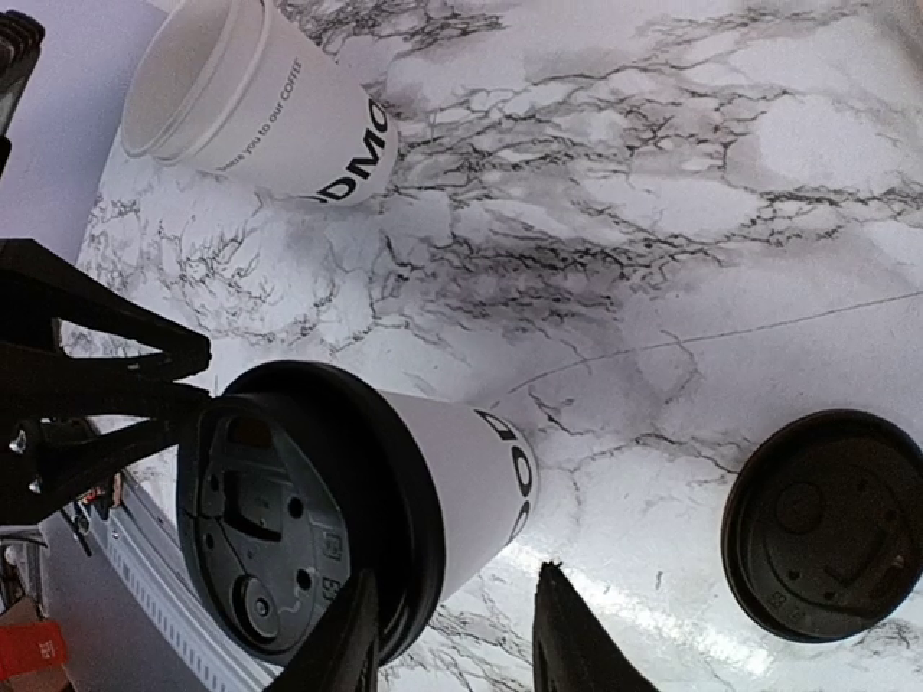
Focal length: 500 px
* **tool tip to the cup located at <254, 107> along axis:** 13 cm.
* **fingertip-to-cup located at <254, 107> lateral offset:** Left by 8 cm.
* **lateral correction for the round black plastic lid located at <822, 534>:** Right.
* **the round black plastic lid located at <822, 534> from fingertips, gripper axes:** Right by 13 cm; down by 3 cm; forward by 2 cm.
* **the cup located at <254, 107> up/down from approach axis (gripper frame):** Up by 10 cm.
